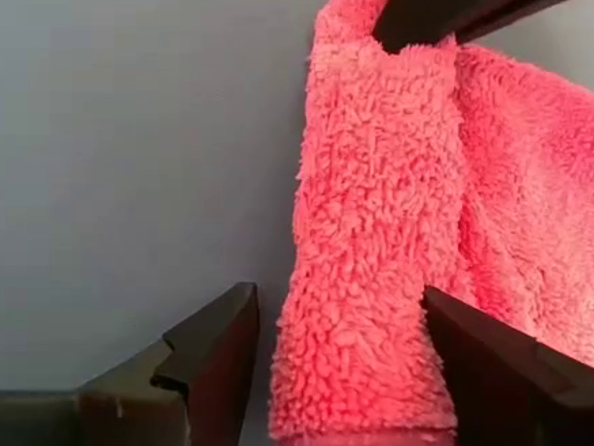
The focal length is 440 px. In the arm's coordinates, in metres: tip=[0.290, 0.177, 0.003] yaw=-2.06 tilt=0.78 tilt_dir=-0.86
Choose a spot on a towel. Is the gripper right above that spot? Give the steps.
Towel: at (413, 136)
Spot straight below the gripper: (333, 303)
Error right in the image ≈ 0.019 m
Error up in the image ≈ 0.043 m
Image right, in the arm's axes = (cos(yaw), sin(yaw)) = (cos(-2.06), sin(-2.06)) = (-0.470, -0.883)
Image up, in the arm's axes = (-sin(yaw), cos(yaw)) = (0.883, -0.470)
Move = error right · image right + error up · image up = 0.019 · (-0.470, -0.883) + 0.043 · (0.883, -0.470) = (0.029, -0.037) m
Target = tip + move = (0.290, 0.177) + (0.029, -0.037) = (0.319, 0.140) m
Distance to move = √(0.029² + (-0.037)²) = 0.047 m
Lined up (within 0.02 m)? 0.047 ≥ 0.02, so no
